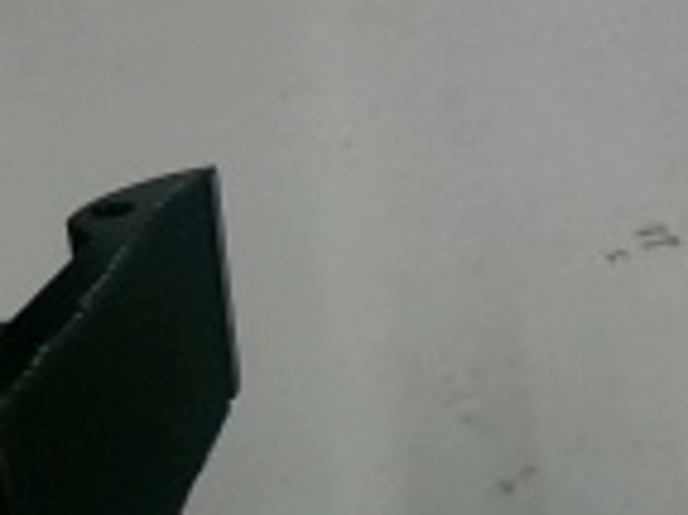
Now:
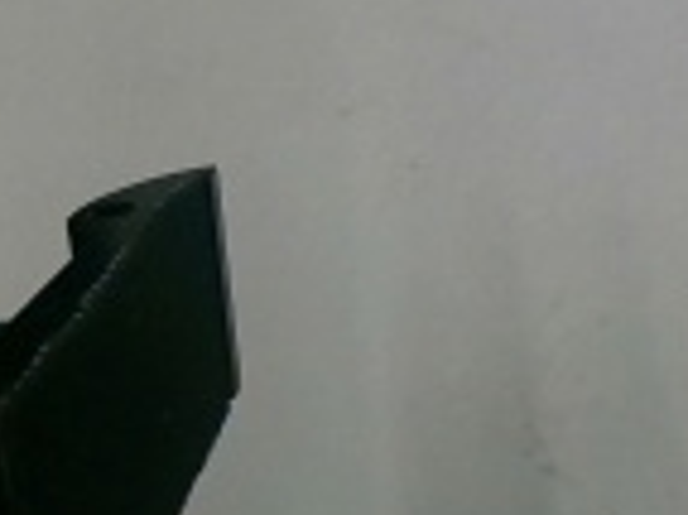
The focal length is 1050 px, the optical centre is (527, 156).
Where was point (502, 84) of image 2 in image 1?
[433, 71]
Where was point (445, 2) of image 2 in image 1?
out of view
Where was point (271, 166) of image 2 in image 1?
[215, 148]
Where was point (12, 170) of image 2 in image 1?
out of view
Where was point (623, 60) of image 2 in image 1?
[546, 48]
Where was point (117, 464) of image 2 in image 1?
on the gripper
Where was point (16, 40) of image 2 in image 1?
out of view
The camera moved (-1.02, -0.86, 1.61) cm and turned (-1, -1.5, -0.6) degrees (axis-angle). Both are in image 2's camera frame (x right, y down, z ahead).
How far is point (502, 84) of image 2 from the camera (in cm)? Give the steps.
Same point in image 1: (433, 71)
Lens distortion: small
Corrected for the turn = (433, 71) rotated by (1, 1.5, 0.6) degrees = (462, 52)
Shift in x = 462 - 502 = -40 px
Pixels from centre = 462 - 527 = -65 px
Depth = (focal length × move right - pixels from centre × move ahead) / shift = (1050 × (-1.02) - (-65) × 1.61) / (-40) = (-1071 - (-104.65)) / (-40) = -966.35 / (-40) = 24.2 cm
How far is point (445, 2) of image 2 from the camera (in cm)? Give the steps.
Same point in image 1: out of view, so can't triangulate
Depth ≈ 24.4 cm
